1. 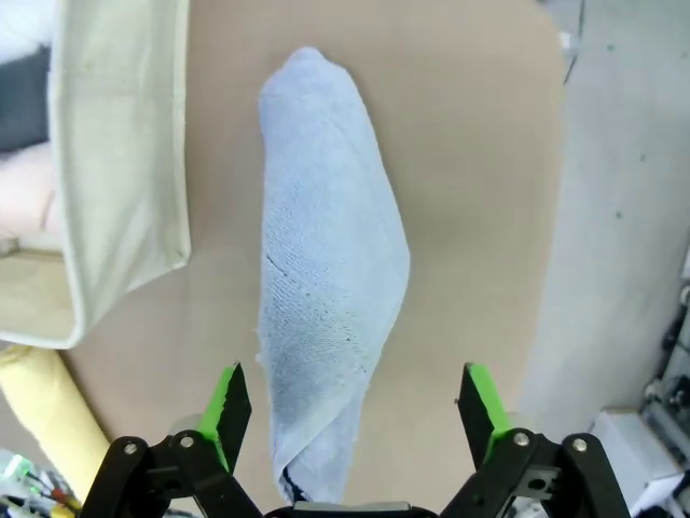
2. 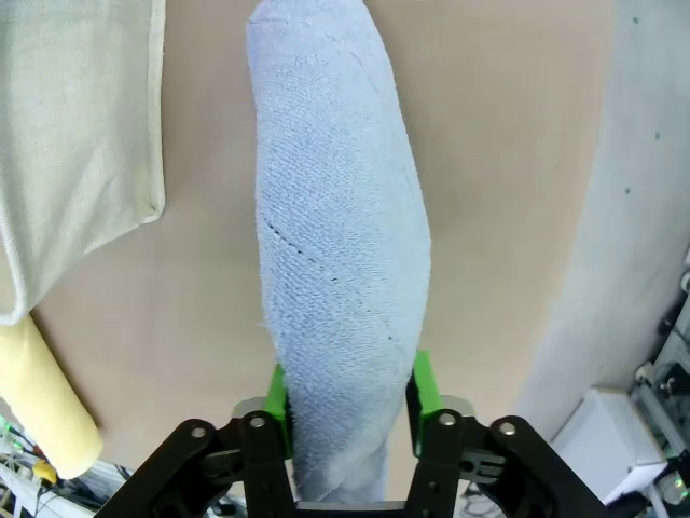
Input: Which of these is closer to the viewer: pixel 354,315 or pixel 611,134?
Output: Pixel 354,315.
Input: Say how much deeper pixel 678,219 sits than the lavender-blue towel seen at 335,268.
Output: It's 1025 mm deeper.
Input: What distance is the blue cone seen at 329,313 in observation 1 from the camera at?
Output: Looks like 170 mm.
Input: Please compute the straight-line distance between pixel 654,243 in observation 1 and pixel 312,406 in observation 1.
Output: Estimated: 1636 mm.
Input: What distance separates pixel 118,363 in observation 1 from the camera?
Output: About 349 mm.
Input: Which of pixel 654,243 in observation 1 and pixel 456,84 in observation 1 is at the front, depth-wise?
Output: Pixel 456,84 in observation 1 is closest.
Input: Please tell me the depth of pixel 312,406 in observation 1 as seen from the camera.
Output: That's 149 mm.
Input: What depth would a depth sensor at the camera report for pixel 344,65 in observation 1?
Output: Around 258 mm.
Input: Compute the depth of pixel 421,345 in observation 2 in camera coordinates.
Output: That's 302 mm.
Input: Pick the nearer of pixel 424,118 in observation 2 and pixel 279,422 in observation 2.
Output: Pixel 279,422 in observation 2, by the look of it.
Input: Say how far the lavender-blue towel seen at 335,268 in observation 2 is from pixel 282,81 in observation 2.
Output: About 69 mm, straight-line.
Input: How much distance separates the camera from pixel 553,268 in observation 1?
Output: The depth is 1264 mm.
